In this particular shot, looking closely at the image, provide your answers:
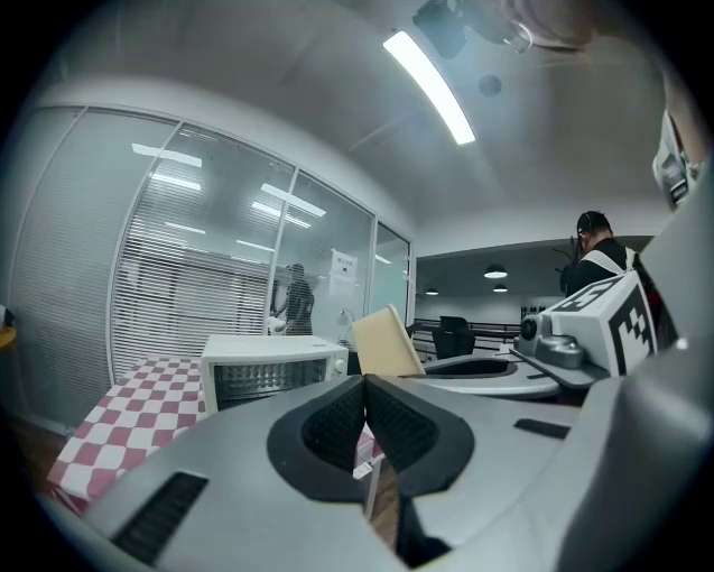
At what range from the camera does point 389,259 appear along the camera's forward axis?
222.8cm

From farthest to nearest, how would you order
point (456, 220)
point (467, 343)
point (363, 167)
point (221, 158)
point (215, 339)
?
point (456, 220), point (363, 167), point (467, 343), point (221, 158), point (215, 339)

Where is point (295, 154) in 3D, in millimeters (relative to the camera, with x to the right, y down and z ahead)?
(-579, -1239, 1305)

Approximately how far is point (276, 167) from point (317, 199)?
0.464 m

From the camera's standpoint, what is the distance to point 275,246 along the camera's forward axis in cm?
119.7

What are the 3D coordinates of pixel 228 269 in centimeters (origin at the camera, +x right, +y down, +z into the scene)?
(-86.2, -11.0, 97.3)

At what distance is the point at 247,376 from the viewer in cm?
52.1

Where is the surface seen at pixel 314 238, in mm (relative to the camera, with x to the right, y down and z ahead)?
(-375, -420, 1436)

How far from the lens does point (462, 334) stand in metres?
1.405

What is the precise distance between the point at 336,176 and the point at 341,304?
1353mm

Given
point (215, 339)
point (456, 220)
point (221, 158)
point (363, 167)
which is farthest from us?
point (456, 220)

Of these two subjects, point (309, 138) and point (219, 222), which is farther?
point (309, 138)

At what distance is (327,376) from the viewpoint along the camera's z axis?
0.488 meters

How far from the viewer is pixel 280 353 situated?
40.8 cm

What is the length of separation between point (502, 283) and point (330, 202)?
5254mm

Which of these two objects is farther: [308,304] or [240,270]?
[308,304]

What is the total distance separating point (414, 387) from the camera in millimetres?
81

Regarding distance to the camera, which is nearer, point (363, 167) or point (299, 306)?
point (299, 306)

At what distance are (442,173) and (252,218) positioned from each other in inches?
101.86

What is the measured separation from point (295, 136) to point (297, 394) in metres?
2.050

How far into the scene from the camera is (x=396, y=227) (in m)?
2.296

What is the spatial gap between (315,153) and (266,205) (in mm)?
849

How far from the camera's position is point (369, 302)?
182.3 cm
